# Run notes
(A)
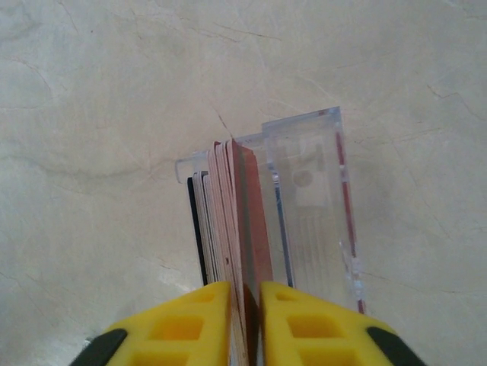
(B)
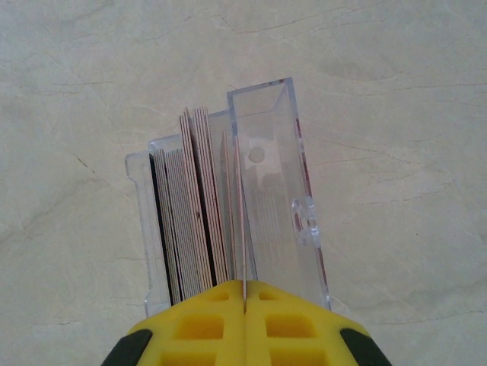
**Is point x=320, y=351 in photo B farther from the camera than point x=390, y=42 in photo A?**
no

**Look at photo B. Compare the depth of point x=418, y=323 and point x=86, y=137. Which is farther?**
point x=86, y=137

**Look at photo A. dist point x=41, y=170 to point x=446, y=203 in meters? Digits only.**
0.305

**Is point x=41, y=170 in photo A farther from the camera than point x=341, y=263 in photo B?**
yes

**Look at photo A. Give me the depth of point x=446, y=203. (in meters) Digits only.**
0.159

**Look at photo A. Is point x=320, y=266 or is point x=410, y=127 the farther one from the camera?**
point x=320, y=266

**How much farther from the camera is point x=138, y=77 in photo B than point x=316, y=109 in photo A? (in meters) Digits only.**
0.035

